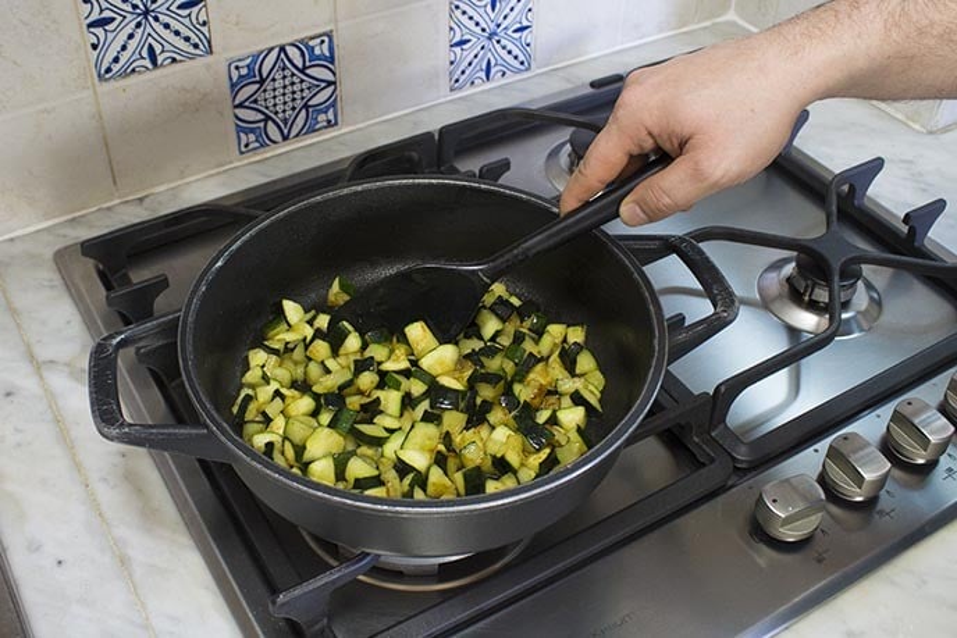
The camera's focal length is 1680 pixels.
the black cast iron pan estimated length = 36.4 cm
